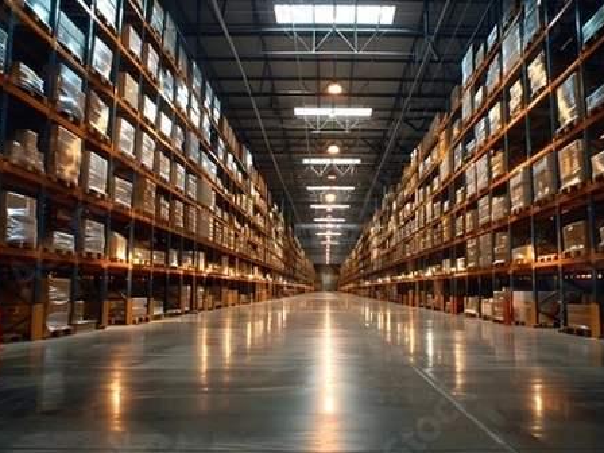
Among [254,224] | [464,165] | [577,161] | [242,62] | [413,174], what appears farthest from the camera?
[254,224]

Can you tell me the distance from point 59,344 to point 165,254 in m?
5.82

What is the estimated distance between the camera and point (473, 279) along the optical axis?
607 inches

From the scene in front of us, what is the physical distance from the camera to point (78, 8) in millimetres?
8716

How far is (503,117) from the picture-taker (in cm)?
1045

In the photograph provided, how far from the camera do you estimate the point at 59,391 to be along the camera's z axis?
344cm

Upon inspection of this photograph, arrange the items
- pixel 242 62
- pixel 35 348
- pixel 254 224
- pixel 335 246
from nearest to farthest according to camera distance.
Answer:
1. pixel 35 348
2. pixel 242 62
3. pixel 254 224
4. pixel 335 246

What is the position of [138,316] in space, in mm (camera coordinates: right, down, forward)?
(-3251, 1788, 10099)

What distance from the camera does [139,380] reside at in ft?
12.5

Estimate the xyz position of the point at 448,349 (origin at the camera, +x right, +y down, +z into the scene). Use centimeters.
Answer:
(167, 140, 555)

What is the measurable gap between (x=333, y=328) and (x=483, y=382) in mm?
5026

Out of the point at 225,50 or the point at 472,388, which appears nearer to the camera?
the point at 472,388

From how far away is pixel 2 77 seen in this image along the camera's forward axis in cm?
603

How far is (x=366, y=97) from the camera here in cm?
1825

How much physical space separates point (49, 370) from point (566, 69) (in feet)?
27.6

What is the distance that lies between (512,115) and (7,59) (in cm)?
874

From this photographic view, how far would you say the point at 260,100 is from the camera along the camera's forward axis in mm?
19303

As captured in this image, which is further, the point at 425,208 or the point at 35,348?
the point at 425,208

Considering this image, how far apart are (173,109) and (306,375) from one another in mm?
9576

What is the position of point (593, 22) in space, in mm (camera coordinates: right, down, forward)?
(4361, -3052, 7155)

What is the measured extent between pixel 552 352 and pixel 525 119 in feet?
19.0

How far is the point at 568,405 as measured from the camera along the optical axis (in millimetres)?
2917

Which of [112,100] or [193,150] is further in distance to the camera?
[193,150]
